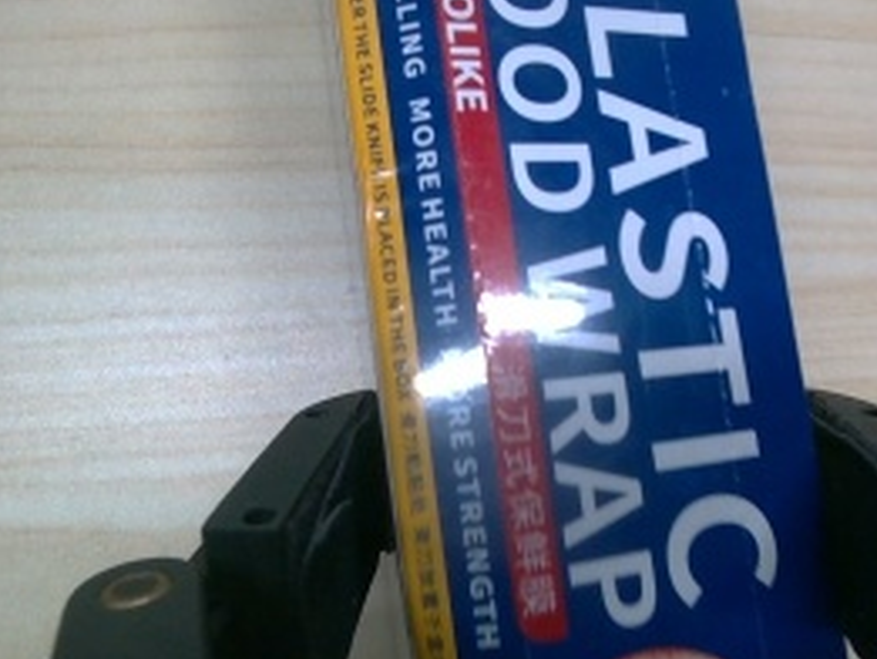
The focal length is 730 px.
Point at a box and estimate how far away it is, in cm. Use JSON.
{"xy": [630, 643], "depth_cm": 7.3}
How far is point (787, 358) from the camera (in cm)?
8.4
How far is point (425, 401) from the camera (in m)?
0.08
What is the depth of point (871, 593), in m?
0.07
